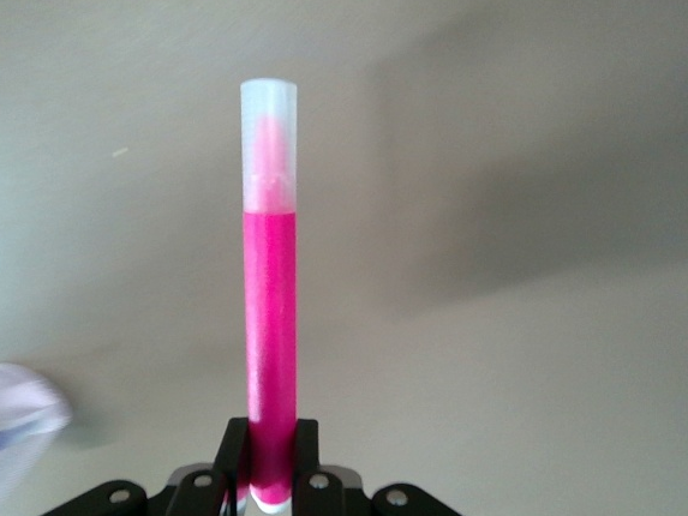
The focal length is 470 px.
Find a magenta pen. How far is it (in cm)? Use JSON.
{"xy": [268, 103], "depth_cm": 12.4}
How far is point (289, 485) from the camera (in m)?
0.145
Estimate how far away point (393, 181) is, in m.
0.230
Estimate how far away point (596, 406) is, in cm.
27.6
